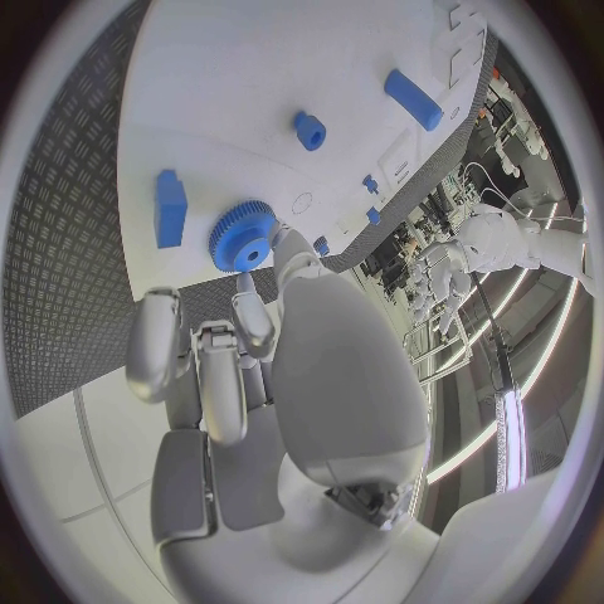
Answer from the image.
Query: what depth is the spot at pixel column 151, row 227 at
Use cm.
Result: 8 cm from the camera.
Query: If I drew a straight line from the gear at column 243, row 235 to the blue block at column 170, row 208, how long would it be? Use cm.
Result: roughly 7 cm
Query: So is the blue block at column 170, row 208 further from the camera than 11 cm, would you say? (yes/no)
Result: no
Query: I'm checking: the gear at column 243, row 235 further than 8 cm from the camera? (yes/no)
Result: yes
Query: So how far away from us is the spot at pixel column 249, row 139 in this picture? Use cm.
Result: The depth is 8 cm.
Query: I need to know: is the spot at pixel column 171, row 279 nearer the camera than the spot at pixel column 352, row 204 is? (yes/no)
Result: yes
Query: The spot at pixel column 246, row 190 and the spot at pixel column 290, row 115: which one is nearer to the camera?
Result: Should be the spot at pixel column 290, row 115.
